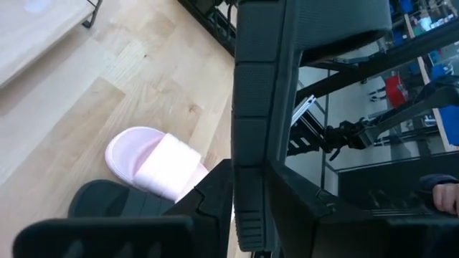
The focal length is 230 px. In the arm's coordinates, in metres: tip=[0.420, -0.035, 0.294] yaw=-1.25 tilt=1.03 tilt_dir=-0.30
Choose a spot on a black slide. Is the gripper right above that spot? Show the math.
Black slide: at (104, 199)
Going straight down, the gripper lands at: (252, 171)
Gap right in the picture ≈ 0.013 m, ignoring height (the point only appears left of the landing spot because of the viewpoint)
Gap up in the picture ≈ 0.017 m, ignoring height (the point only appears below the landing spot because of the viewpoint)
Picture right, in the arm's axes = (cos(yaw), sin(yaw)) = (cos(-1.25), sin(-1.25)) = (0.315, -0.949)
Picture up, in the arm's axes = (-sin(yaw), cos(yaw)) = (0.949, 0.315)
Move = gap right × picture right + gap up × picture up = 0.013 × (0.315, -0.949) + 0.017 × (0.949, 0.315) = (0.020, -0.007) m
Target = tip + move = (0.420, -0.035) + (0.020, -0.007) = (0.440, -0.042) m
Distance to move = √(0.020² + (-0.007)²) = 0.021 m
Lined up (within 0.02 m)? 0.021 ≥ 0.02, so no
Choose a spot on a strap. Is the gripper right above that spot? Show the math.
Strap: at (161, 176)
Going straight down, the gripper lands at: (252, 171)
Gap right in the picture ≈ 0.074 m, ignoring height (the point only appears left of the landing spot because of the viewpoint)
Gap up in the picture ≈ 0.051 m, ignoring height (the point only appears below the landing spot because of the viewpoint)
Picture right, in the arm's axes = (cos(yaw), sin(yaw)) = (cos(-1.25), sin(-1.25)) = (0.315, -0.949)
Picture up, in the arm's axes = (-sin(yaw), cos(yaw)) = (0.949, 0.315)
Move = gap right × picture right + gap up × picture up = 0.074 × (0.315, -0.949) + 0.051 × (0.949, 0.315) = (0.072, -0.054) m
Target = tip + move = (0.420, -0.035) + (0.072, -0.054) = (0.492, -0.089) m
Distance to move = √(0.072² + (-0.054)²) = 0.090 m
Lined up (within 0.02 m)? 0.090 ≥ 0.02, so no
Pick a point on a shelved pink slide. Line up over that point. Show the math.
Shelved pink slide: at (152, 160)
Going straight down, the gripper lands at: (252, 171)
Gap right in the picture ≈ 0.059 m, ignoring height (the point only appears left of the landing spot because of the viewpoint)
Gap up in the picture ≈ 0.074 m
Picture right, in the arm's axes = (cos(yaw), sin(yaw)) = (cos(-1.25), sin(-1.25)) = (0.315, -0.949)
Picture up, in the arm's axes = (-sin(yaw), cos(yaw)) = (0.949, 0.315)
Move = gap right × picture right + gap up × picture up = 0.059 × (0.315, -0.949) + 0.074 × (0.949, 0.315) = (0.089, -0.033) m
Target = tip + move = (0.420, -0.035) + (0.089, -0.033) = (0.509, -0.068) m
Distance to move = √(0.089² + (-0.033)²) = 0.095 m
Already lined up (within 0.02 m)? 0.095 ≥ 0.02, so no
